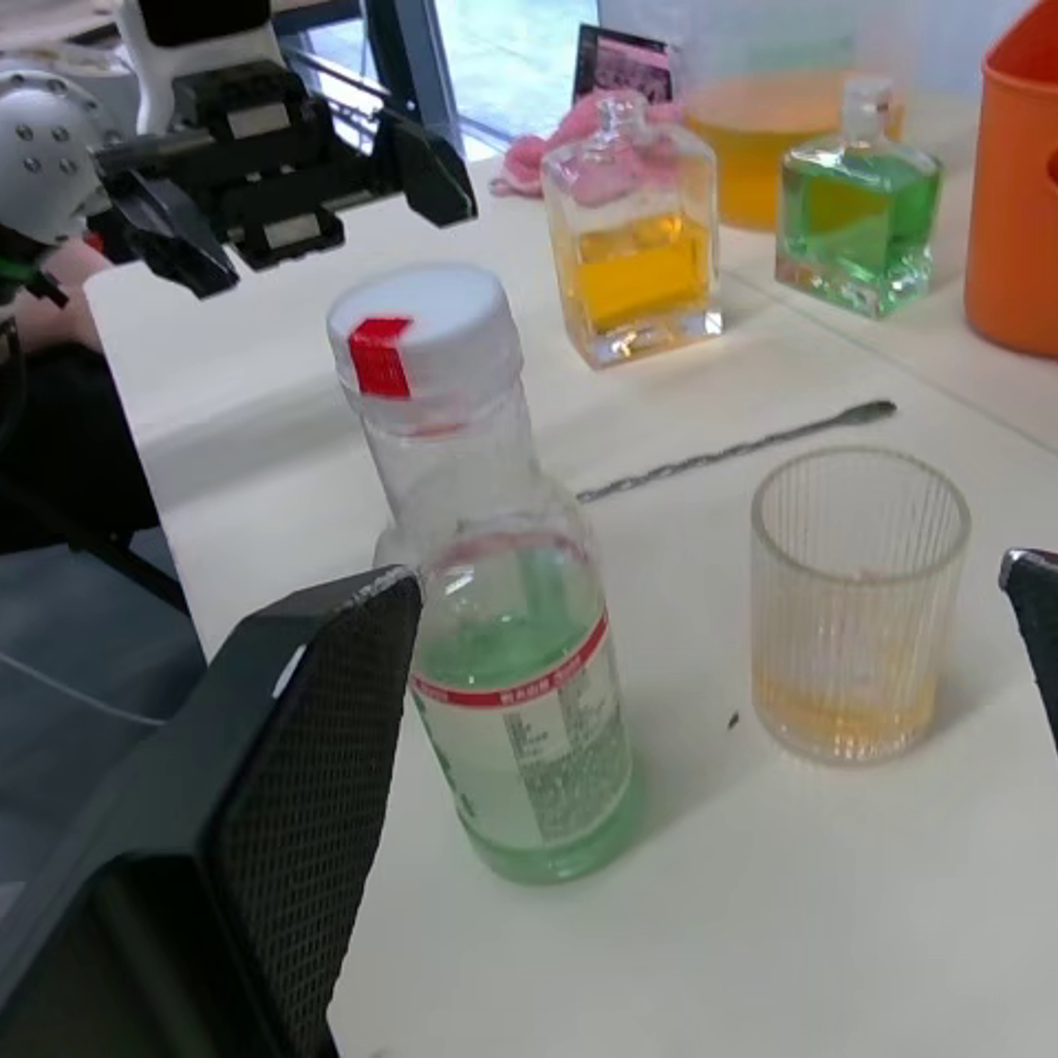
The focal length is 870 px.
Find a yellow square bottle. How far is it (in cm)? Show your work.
Pixel: (633, 247)
Edge pixels: (617, 91), (656, 352)
Apparent span = sqrt((656 - 617)^2 + (352 - 91)^2) = 264 px
Physical span ≈ 14.7 cm
Depth = focal length * physical span / apparent span = 870 * 14.7 / 264 = 48.4 cm
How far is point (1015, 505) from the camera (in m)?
0.403
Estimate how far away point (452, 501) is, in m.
0.201
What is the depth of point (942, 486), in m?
0.280
